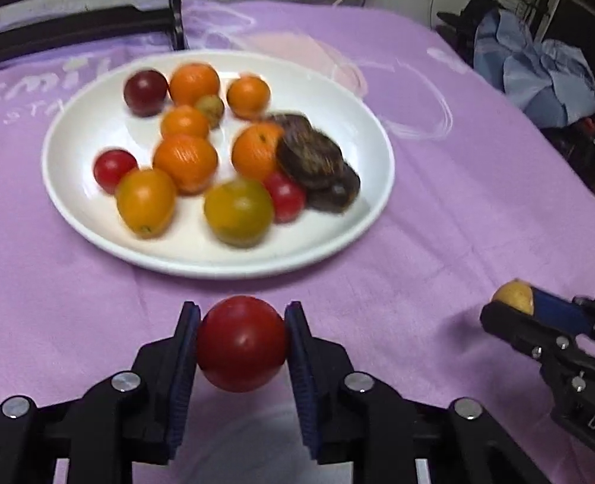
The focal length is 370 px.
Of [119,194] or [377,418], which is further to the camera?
[119,194]

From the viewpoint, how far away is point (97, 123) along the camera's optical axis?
25.0cm

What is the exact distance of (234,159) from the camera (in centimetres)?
23.5

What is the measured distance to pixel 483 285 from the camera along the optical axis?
24.3 centimetres

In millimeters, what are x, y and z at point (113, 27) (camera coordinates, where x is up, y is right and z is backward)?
(241, -197, -318)

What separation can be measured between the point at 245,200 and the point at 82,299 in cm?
10.9

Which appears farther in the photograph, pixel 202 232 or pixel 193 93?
pixel 193 93

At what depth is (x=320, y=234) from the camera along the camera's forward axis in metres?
0.231

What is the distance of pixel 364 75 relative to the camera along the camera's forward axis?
1.240 feet

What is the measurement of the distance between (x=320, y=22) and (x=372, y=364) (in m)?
0.456

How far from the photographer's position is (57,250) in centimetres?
19.1

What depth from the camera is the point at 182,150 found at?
0.209m

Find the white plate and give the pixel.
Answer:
[359, 213]

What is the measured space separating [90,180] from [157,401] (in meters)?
0.202

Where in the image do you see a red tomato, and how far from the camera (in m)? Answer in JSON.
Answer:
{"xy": [241, 344], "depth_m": 0.104}

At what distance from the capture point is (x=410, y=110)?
0.353 m

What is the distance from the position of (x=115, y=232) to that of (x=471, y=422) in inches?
7.93

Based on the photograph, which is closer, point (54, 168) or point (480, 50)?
point (54, 168)

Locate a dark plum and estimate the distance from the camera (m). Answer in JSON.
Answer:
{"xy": [145, 91], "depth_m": 0.258}

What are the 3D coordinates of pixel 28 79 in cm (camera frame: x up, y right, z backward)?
(17.6, -28.5, -28.6)
